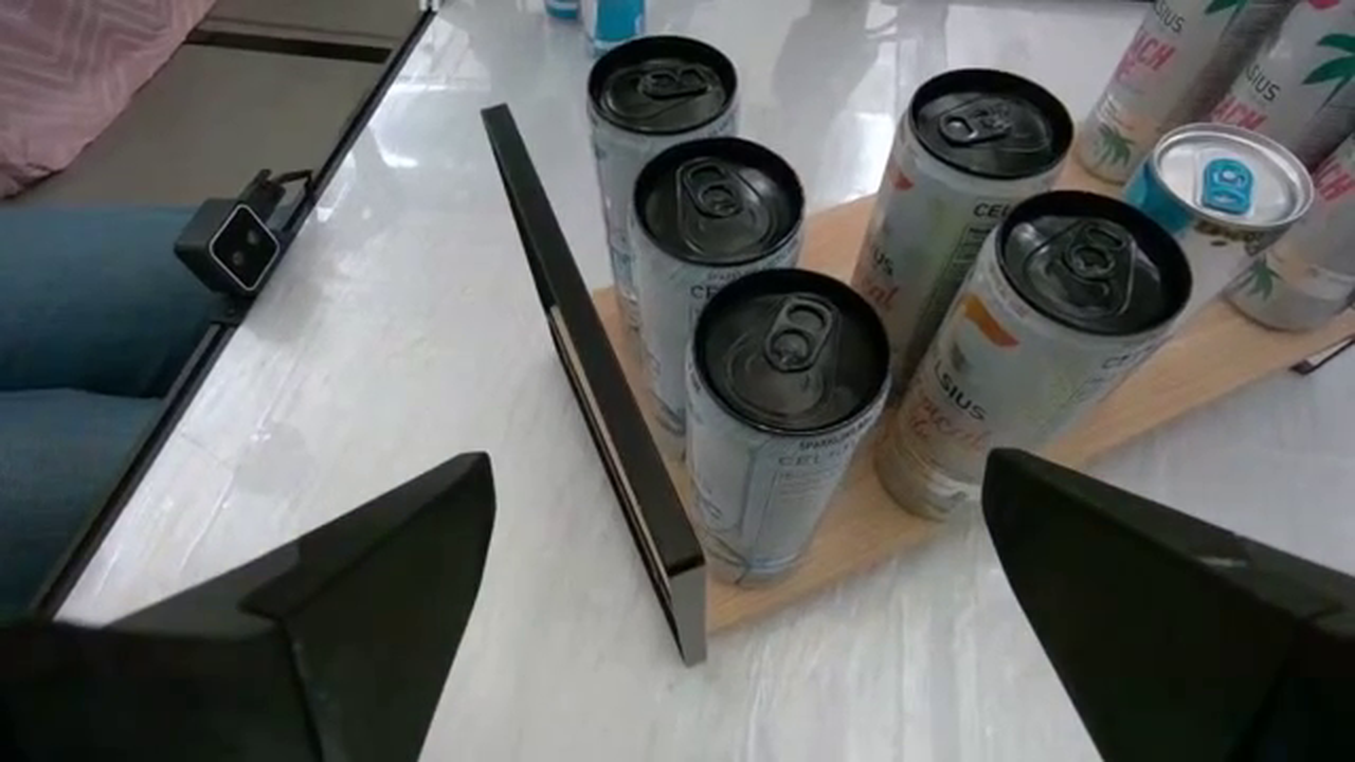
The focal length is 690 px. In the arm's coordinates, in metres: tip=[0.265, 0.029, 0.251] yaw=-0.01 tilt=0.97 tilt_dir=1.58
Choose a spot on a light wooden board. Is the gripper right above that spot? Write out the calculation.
Light wooden board: at (1224, 352)
Where the gripper would land: (719, 735)
Offset right in the picture ≈ 0.273 m
Offset up in the picture ≈ 0.173 m
Picture right, in the arm's axes = (cos(yaw), sin(yaw)) = (cos(-0.01), sin(-0.01)) = (1.000, -0.010)
Picture up, in the arm's axes = (-sin(yaw), cos(yaw)) = (0.010, 1.000)
Move = offset right × picture right + offset up × picture up = 0.273 × (1.000, -0.010) + 0.173 × (0.010, 1.000) = (0.275, 0.170) m
New position = tip + move = (0.265, 0.029) + (0.275, 0.170) = (0.540, 0.199) m
Distance to move = √(0.275² + 0.170²) = 0.323 m
Lined up (within 0.02 m)? 0.323 ≥ 0.02, so no
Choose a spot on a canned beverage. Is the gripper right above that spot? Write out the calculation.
Canned beverage: at (788, 358)
Where the gripper would land: (719, 735)
Offset right in the picture ≈ 0.018 m
Offset up in the picture ≈ 0.066 m
Picture right, in the arm's axes = (cos(yaw), sin(yaw)) = (cos(-0.01), sin(-0.01)) = (1.000, -0.010)
Picture up, in the arm's axes = (-sin(yaw), cos(yaw)) = (0.010, 1.000)
Move = offset right × picture right + offset up × picture up = 0.018 × (1.000, -0.010) + 0.066 × (0.010, 1.000) = (0.019, 0.066) m
New position = tip + move = (0.265, 0.029) + (0.019, 0.066) = (0.284, 0.095) m
Distance to move = √(0.019² + 0.066²) = 0.069 m
Lined up (within 0.02 m)? 0.069 ≥ 0.02, so no
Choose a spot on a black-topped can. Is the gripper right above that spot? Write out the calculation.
Black-topped can: at (1074, 293)
Where the gripper would land: (719, 735)
Offset right in the picture ≈ 0.103 m
Offset up in the picture ≈ 0.088 m
Picture right, in the arm's axes = (cos(yaw), sin(yaw)) = (cos(-0.01), sin(-0.01)) = (1.000, -0.010)
Picture up, in the arm's axes = (-sin(yaw), cos(yaw)) = (0.010, 1.000)
Move = offset right × picture right + offset up × picture up = 0.103 × (1.000, -0.010) + 0.088 × (0.010, 1.000) = (0.104, 0.087) m
New position = tip + move = (0.265, 0.029) + (0.104, 0.087) = (0.369, 0.116) m
Distance to move = √(0.104² + 0.087²) = 0.136 m
Lined up (within 0.02 m)? 0.136 ≥ 0.02, so no
